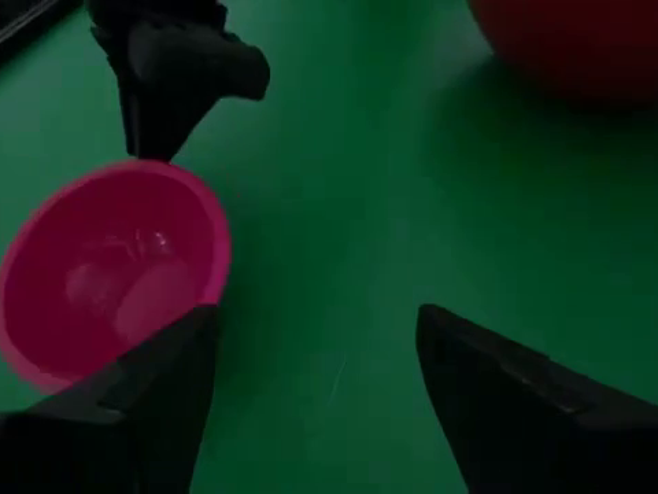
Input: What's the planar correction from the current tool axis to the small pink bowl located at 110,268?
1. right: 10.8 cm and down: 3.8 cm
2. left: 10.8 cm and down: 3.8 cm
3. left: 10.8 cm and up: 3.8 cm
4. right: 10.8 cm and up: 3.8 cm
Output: 2
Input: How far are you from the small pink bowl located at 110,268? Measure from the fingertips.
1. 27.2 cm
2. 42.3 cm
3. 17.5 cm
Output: 3
